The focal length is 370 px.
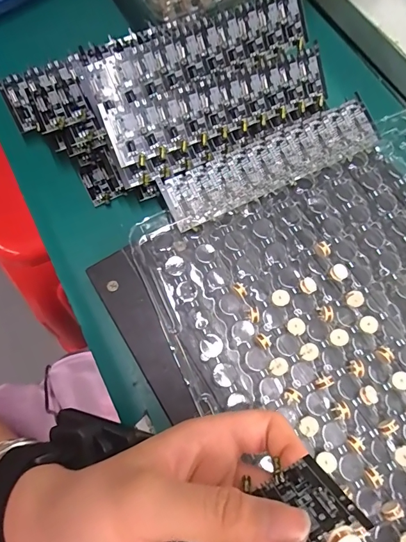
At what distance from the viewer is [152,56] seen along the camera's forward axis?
9.71 inches

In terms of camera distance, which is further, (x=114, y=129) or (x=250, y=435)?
(x=114, y=129)

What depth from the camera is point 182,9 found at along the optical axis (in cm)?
28.9

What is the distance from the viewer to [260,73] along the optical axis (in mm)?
264

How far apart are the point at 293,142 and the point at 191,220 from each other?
0.307 feet

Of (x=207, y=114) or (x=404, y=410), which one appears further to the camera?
(x=207, y=114)

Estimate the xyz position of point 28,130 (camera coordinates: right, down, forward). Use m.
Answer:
(-0.133, -0.107, 0.281)

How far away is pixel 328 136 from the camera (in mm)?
267

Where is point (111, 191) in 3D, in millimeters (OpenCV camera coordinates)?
(-69, -60, 278)

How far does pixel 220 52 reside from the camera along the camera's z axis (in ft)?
0.849

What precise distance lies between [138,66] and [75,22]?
22.5 centimetres

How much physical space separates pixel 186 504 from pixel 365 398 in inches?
5.20

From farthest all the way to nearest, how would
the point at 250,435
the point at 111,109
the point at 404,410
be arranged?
the point at 111,109, the point at 404,410, the point at 250,435

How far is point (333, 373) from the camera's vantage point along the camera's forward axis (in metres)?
0.212

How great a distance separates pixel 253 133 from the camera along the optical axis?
27.1 centimetres

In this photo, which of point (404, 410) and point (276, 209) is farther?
point (276, 209)

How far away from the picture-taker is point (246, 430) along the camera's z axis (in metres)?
0.169

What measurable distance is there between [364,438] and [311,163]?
0.179 metres

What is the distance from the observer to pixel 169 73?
0.831ft

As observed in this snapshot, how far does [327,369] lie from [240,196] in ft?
0.411

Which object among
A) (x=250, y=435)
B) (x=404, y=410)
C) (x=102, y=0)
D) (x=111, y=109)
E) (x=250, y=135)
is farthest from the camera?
(x=102, y=0)

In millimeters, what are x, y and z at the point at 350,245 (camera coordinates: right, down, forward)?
(94, -16, 235)

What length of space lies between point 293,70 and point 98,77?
139 millimetres
